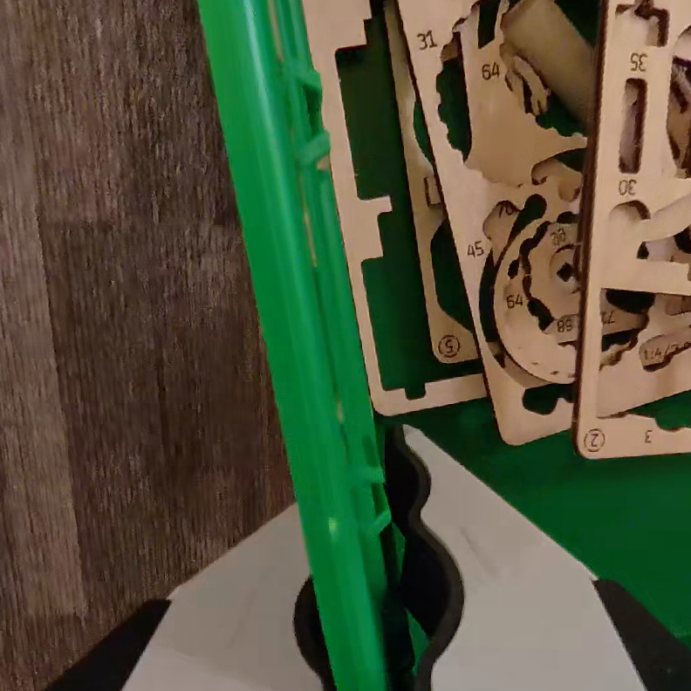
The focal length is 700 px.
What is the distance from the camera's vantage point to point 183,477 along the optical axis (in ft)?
3.165

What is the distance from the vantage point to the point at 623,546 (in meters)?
0.174

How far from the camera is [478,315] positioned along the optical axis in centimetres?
15.9

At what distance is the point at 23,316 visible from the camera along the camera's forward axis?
36.24 inches

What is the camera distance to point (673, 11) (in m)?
0.144

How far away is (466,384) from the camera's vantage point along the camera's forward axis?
16.3 cm
